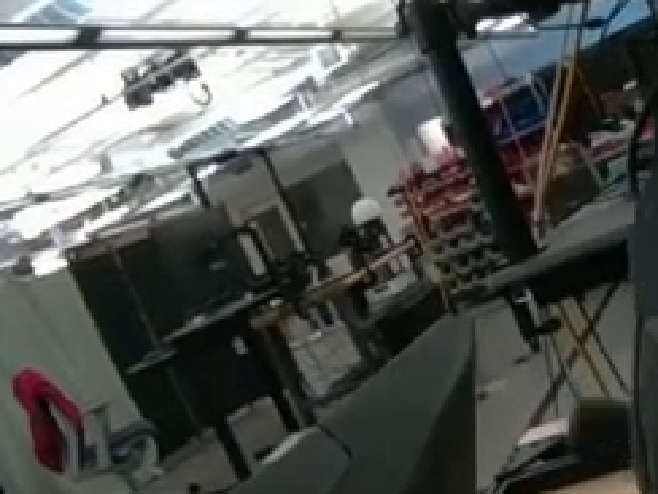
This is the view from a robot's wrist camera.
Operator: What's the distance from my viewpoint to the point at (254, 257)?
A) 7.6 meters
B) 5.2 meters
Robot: B
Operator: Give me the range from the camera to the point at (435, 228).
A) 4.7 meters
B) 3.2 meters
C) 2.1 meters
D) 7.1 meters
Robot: A
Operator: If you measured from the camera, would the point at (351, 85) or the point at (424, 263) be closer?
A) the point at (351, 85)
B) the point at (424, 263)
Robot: B
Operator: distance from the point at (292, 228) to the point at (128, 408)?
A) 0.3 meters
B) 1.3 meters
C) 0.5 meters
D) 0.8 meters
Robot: B
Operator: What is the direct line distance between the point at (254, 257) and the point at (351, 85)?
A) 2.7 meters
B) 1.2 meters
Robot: B
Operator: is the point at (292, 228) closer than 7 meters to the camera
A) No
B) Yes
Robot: B
